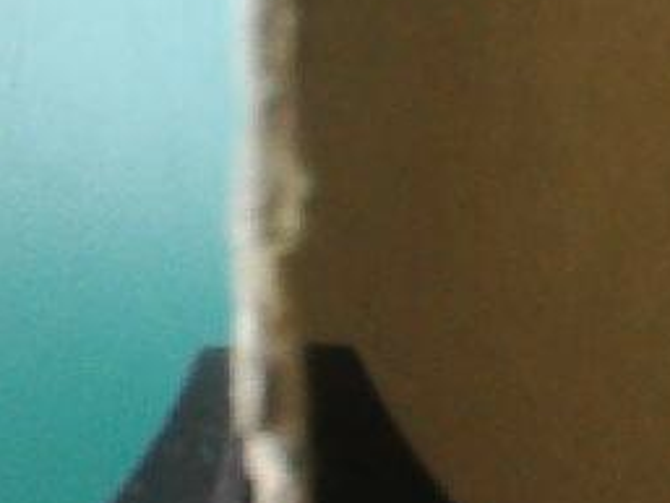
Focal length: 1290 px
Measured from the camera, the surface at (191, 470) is 9.4 centimeters away.
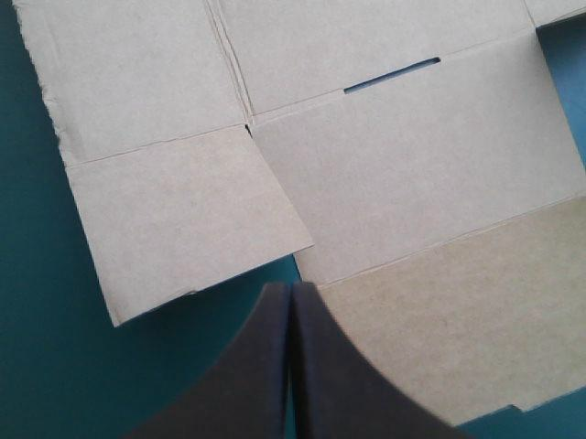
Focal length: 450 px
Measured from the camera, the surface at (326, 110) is 26.4 centimeters away.
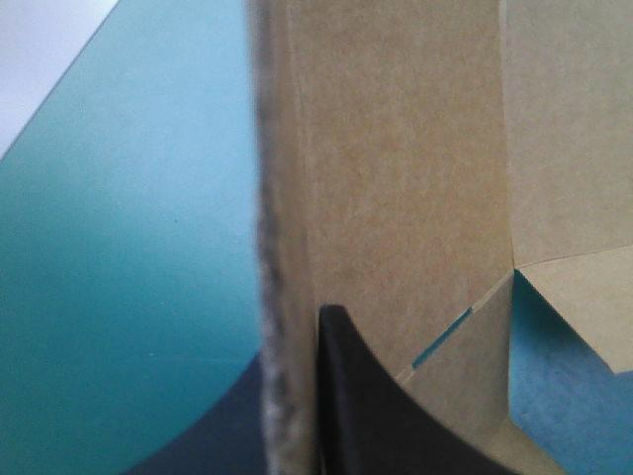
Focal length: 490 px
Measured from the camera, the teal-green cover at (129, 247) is 39.6 centimeters away.
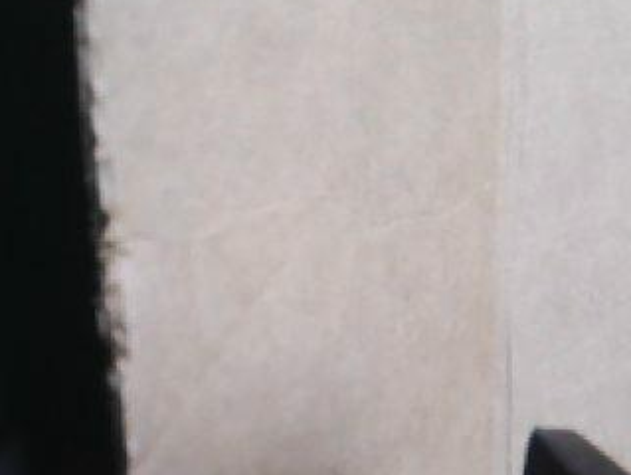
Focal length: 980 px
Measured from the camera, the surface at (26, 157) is 11.8 centimeters away.
